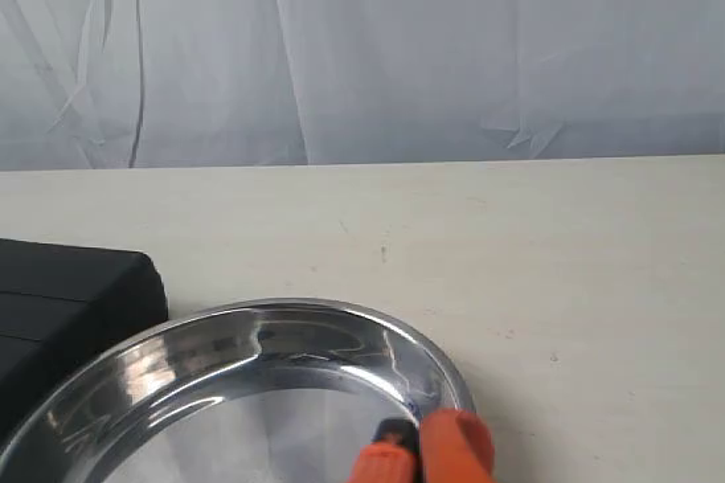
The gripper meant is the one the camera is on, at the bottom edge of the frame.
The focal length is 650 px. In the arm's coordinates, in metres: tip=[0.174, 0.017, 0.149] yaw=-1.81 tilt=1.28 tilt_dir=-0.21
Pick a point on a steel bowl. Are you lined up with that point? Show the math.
Steel bowl: pixel (177, 463)
Where the gripper would land if lowered straight down: below the picture
Offset right in the picture ~ -0.141 m
Offset up in the picture ~ 0.150 m
Picture right, in the arm's axes = (cos(yaw), sin(yaw)) = (cos(-1.81), sin(-1.81)) = (-0.237, -0.972)
Picture up, in the arm's axes = (-sin(yaw), cos(yaw)) = (0.972, -0.237)
Move = offset right * picture right + offset up * picture up = -0.141 * (-0.237, -0.972) + 0.150 * (0.972, -0.237) = (0.179, 0.102) m
Target = tip + move = (0.174, 0.017) + (0.179, 0.102) = (0.353, 0.119) m
Distance to move = sqrt(0.179**2 + 0.102**2) = 0.206 m
Lined up (within 0.02 m)? 0.206 >= 0.02, so no
